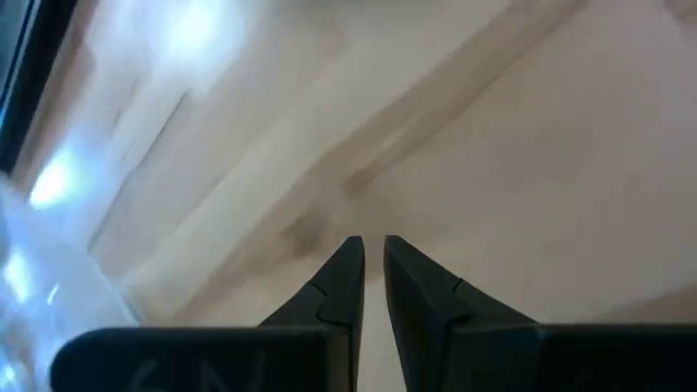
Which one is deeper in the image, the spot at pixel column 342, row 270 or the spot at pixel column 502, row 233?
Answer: spot at pixel column 502, row 233
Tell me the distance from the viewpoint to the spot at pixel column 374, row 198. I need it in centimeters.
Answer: 15.8
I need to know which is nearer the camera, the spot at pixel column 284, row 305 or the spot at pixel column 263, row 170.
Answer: spot at pixel column 284, row 305
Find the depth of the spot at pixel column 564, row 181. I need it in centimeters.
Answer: 11.8
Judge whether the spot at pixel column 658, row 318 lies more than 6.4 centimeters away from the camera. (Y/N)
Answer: Y.
